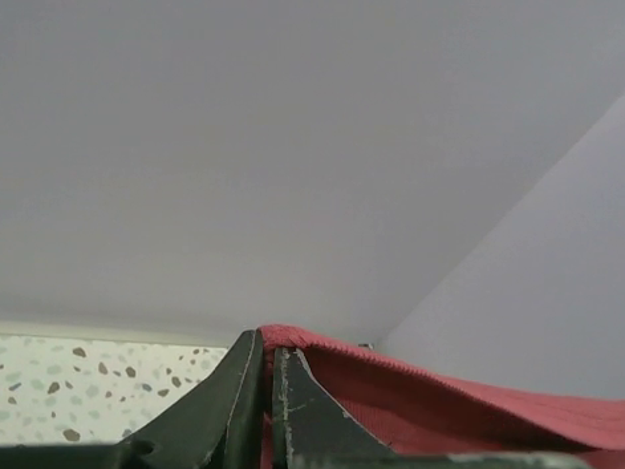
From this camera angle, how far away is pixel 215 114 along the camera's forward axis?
597 millimetres

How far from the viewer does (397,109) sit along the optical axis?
27.00 inches

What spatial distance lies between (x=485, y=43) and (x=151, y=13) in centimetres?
40.5

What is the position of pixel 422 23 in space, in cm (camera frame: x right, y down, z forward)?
(12.6, -24.2, 60.6)

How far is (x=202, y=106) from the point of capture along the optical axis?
22.97 inches

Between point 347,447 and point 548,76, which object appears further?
point 548,76

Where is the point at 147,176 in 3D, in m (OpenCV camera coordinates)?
(-0.199, -0.070, 0.622)

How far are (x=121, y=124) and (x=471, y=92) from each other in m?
0.455

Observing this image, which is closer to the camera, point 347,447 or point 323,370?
point 347,447

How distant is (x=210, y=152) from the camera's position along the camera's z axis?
0.630 metres

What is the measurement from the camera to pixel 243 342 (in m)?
0.129

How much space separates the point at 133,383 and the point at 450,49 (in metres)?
0.622

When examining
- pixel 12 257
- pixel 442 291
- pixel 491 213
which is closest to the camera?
pixel 12 257

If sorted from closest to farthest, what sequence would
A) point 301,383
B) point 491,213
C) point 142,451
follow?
point 142,451 < point 301,383 < point 491,213

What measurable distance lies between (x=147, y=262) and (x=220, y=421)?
67.6 cm

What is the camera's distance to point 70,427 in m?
0.634

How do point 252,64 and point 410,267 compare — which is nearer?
point 252,64

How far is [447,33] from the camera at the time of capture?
0.630 m

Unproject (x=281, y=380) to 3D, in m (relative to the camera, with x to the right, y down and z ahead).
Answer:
(-0.006, 0.029, 0.103)

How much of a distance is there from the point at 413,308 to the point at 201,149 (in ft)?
2.083

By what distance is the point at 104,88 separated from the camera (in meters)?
0.528

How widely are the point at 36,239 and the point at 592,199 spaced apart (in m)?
0.829

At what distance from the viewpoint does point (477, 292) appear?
985 mm
